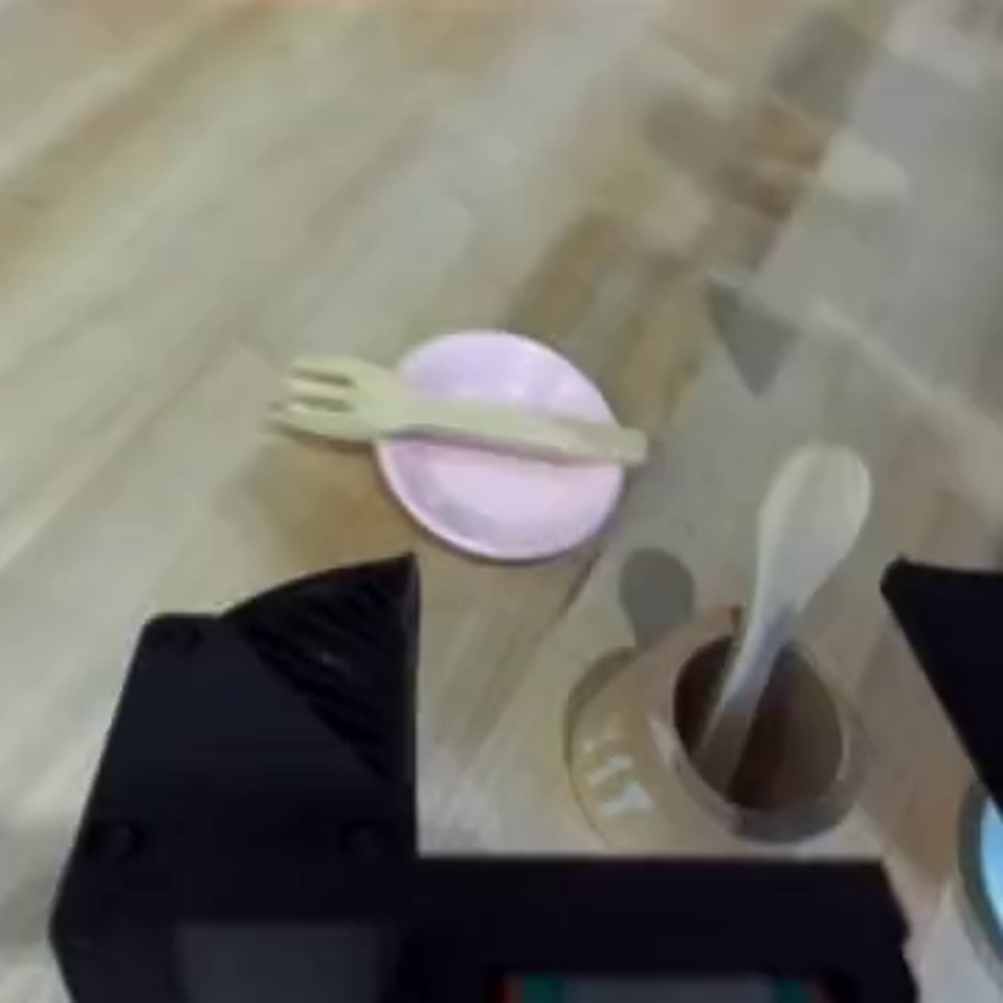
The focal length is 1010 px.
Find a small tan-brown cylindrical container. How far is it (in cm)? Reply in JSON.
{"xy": [714, 750], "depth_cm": 24.8}
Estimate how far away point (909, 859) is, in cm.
29.9
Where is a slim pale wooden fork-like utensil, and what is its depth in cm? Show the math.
Position in the image: (458, 419)
Opposite edges: (283, 385), (636, 467)
Size in the image = sqrt((636 - 283)^2 + (467 - 385)^2) = 362 px
Physical size: about 11.3 cm
Depth = focal length * physical size / size in the image = 1010 * 11.3 / 362 = 31.5 cm
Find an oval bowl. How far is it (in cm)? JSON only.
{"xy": [781, 569], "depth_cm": 23.7}
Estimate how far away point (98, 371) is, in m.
0.312
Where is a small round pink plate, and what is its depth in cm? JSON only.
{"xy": [502, 488], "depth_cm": 31.8}
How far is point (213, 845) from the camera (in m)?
0.105
